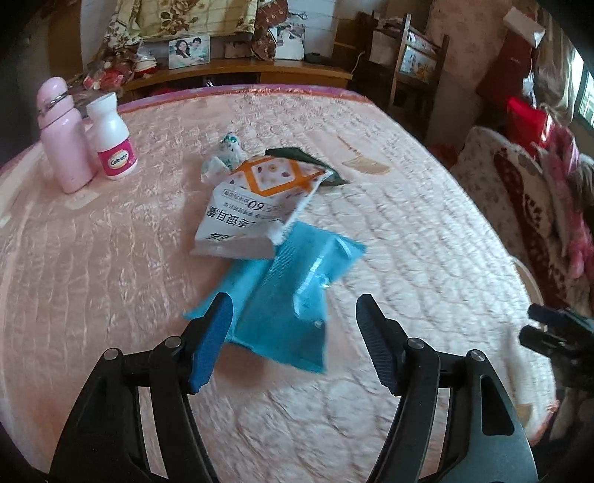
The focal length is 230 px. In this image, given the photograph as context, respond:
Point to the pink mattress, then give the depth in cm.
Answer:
[408,223], 22.4 cm

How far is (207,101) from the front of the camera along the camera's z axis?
0.39 metres

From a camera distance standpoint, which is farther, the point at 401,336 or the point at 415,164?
the point at 415,164

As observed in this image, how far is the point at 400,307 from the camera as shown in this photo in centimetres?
16.3

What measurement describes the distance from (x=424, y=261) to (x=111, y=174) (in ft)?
1.20

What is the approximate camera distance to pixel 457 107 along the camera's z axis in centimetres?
103.3

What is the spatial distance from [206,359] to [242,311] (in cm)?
5.4

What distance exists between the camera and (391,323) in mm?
84

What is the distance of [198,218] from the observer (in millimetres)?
193

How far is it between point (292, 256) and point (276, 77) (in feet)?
4.09

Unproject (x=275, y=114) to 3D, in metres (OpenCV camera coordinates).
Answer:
(-0.033, -0.226, 0.358)

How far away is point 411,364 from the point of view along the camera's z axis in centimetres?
6.2

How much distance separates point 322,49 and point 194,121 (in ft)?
4.57

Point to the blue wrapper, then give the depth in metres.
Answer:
(293,293), 0.131 metres

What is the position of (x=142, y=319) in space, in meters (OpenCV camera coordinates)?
(-0.109, 0.055, 0.131)

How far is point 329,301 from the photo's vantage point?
0.16m

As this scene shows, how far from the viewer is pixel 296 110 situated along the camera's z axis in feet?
1.25

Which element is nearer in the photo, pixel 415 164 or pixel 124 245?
pixel 124 245

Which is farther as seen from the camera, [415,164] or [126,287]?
[415,164]
